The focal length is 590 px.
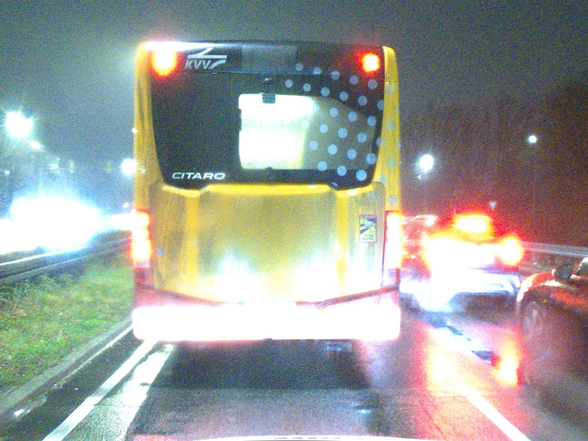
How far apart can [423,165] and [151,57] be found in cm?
261

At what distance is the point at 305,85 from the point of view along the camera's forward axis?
17.4 ft

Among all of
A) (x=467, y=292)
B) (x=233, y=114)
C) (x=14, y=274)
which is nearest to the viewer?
(x=233, y=114)

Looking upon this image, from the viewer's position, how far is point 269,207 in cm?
534

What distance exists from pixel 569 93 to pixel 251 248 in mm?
35826

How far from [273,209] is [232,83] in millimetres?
1155

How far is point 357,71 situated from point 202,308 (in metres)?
2.46

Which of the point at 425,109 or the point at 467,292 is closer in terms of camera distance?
the point at 425,109

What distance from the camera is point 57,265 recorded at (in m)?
10.6

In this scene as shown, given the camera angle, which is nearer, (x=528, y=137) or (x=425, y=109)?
(x=425, y=109)

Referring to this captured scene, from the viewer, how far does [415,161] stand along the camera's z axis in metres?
5.30

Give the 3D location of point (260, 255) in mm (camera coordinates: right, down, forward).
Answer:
(-303, 301, 5315)

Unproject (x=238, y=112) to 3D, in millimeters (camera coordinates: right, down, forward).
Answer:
(-501, -924, 5328)

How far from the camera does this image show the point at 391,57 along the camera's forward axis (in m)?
5.41

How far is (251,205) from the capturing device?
17.5 feet

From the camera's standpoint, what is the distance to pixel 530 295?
7017 mm

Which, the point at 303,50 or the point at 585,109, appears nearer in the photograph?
the point at 303,50

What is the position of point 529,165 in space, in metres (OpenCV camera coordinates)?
(14.67, -3.30, 37.15)

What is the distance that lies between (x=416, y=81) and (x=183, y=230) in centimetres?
248

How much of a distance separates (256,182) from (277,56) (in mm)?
1113

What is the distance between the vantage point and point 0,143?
5314 centimetres

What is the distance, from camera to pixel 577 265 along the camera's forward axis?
5.86 meters

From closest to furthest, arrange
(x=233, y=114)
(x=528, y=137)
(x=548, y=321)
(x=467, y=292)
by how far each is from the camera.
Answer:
(x=233, y=114) → (x=548, y=321) → (x=467, y=292) → (x=528, y=137)
